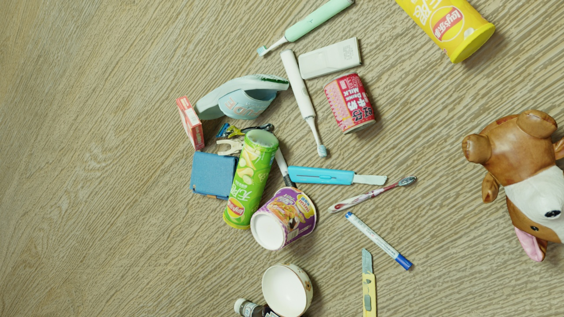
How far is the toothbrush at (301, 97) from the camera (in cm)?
78.4
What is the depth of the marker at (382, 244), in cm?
74.0
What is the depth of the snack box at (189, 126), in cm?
91.3
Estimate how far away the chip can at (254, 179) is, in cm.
84.8
